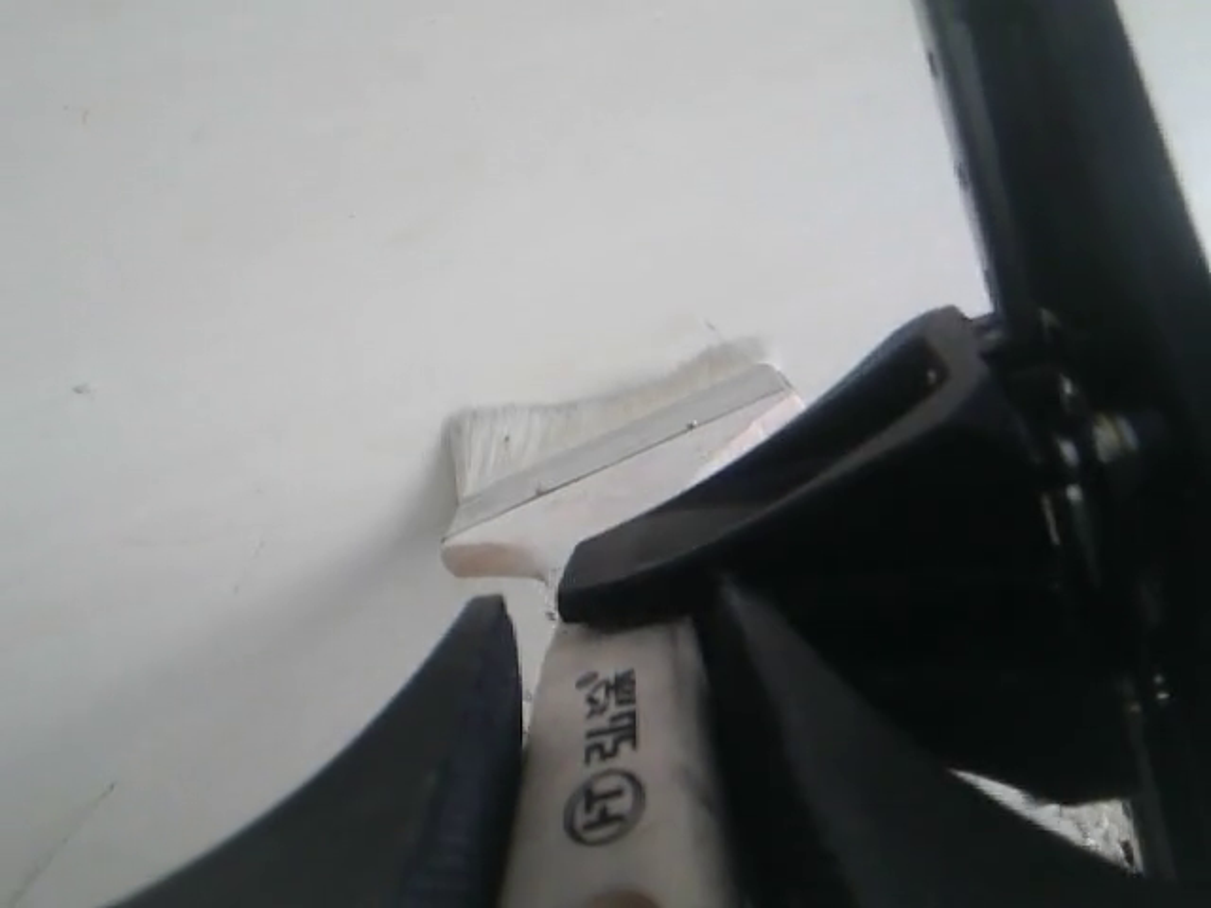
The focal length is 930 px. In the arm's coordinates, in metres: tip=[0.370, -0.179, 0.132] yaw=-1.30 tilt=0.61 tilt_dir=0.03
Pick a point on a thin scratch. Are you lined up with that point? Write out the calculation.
Thin scratch: pixel (48, 859)
Going straight down, the gripper lands at: (615, 660)
Error right in the picture ≈ -0.117 m
Error up in the picture ≈ -0.054 m
Picture right, in the arm's axes = (cos(yaw), sin(yaw)) = (cos(-1.30), sin(-1.30)) = (0.267, -0.964)
Picture up, in the arm's axes = (-sin(yaw), cos(yaw)) = (0.964, 0.267)
Move = error right × picture right + error up × picture up = -0.117 × (0.267, -0.964) + (-0.054) × (0.964, 0.267) = (-0.083, 0.098) m
New position = tip + move = (0.370, -0.179) + (-0.083, 0.098) = (0.287, -0.081) m
Distance to move = √((-0.083)² + 0.098²) = 0.128 m
Lined up (within 0.02 m)? 0.128 ≥ 0.02, so no
